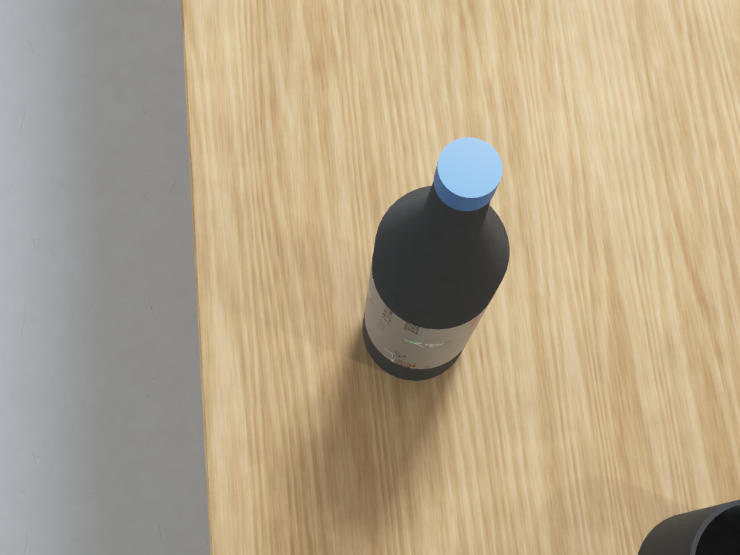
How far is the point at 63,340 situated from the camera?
165.9 cm

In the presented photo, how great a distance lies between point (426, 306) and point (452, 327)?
1.67 inches

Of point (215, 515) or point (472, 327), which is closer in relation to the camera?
point (472, 327)

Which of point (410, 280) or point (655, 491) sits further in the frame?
point (655, 491)

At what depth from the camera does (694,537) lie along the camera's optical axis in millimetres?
626

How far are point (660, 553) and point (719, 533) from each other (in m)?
0.078

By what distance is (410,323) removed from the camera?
61.5cm

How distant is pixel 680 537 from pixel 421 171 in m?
0.325

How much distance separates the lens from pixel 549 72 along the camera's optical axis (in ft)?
2.745

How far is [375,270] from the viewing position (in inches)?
23.80

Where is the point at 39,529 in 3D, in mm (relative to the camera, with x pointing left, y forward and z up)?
(493, 1573, -377)

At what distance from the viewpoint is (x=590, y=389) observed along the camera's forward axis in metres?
0.762

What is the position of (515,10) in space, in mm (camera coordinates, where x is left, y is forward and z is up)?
(-117, 852, 216)

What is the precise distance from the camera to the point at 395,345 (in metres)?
0.678

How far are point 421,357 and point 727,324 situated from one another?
9.88 inches

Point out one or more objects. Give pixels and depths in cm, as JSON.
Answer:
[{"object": "bottle", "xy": [436, 265], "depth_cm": 55.2}]

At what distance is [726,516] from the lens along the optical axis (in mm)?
710

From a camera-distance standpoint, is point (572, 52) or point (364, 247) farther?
point (572, 52)
